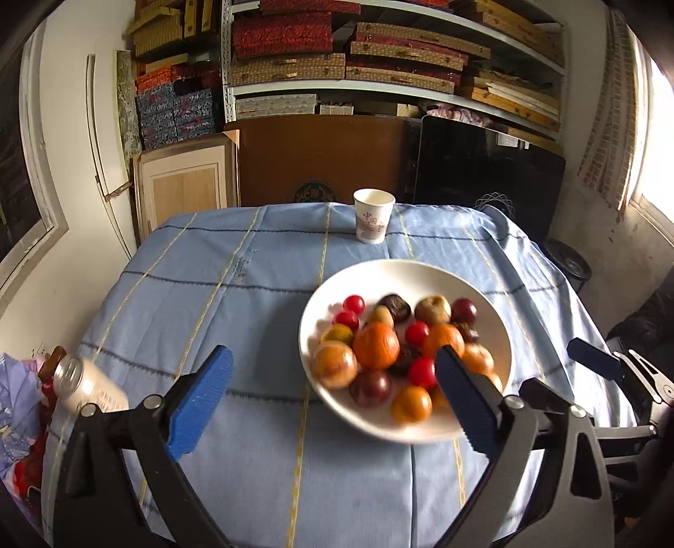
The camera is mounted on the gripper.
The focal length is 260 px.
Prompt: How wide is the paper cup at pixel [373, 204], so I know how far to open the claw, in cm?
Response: 6 centimetres

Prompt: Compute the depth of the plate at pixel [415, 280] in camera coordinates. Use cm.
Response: 36 centimetres

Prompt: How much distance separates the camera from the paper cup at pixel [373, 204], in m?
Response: 0.41 metres

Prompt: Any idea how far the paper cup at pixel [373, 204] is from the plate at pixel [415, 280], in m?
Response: 0.14 metres

